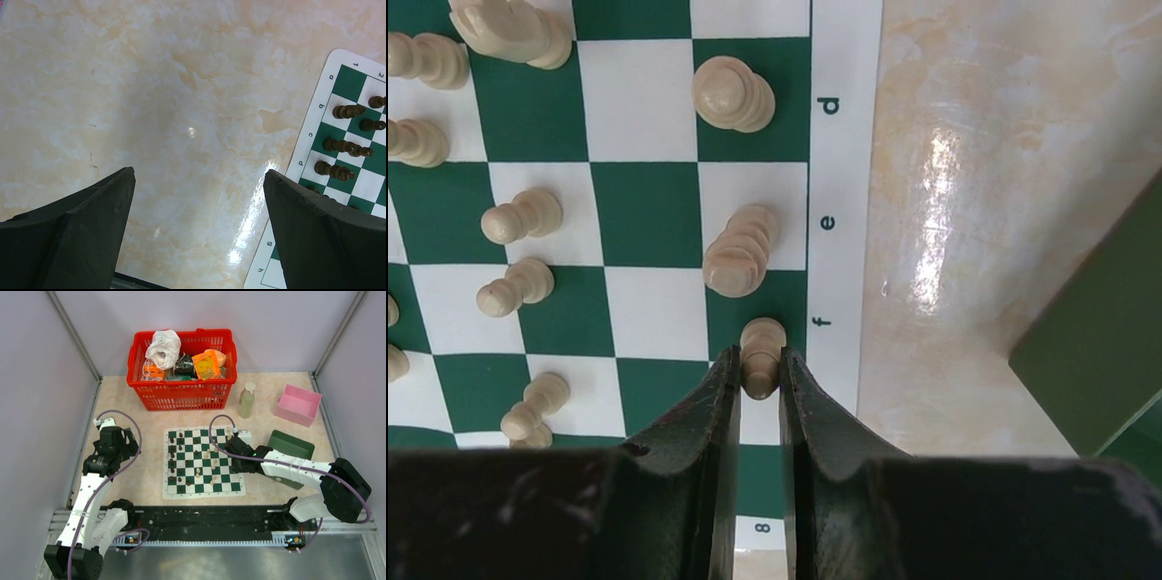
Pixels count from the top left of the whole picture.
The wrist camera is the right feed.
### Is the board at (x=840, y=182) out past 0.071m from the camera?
Yes

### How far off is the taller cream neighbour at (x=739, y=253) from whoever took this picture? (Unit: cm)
The taller cream neighbour at (x=739, y=253) lies at roughly 11.9cm from the camera.

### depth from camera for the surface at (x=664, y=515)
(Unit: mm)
The distance from the camera to the surface at (x=664, y=515) is 46mm.

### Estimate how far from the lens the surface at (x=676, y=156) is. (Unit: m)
The camera is separated from the surface at (x=676, y=156) by 0.158m.

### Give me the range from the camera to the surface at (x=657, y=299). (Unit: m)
Along the camera's viewing axis, the surface at (x=657, y=299) is 0.176m out.

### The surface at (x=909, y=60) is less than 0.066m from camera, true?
No

